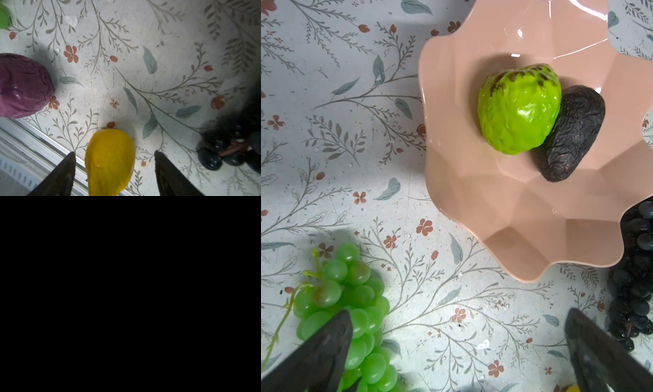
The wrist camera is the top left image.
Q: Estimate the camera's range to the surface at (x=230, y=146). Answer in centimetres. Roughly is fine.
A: 11
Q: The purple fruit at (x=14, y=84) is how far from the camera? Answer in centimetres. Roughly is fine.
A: 8
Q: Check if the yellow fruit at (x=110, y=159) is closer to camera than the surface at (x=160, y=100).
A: Yes
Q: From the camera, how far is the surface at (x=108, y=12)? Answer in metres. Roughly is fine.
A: 0.10
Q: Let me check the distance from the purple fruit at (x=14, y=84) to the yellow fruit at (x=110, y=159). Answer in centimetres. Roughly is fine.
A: 10
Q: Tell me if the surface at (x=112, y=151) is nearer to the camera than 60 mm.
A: No
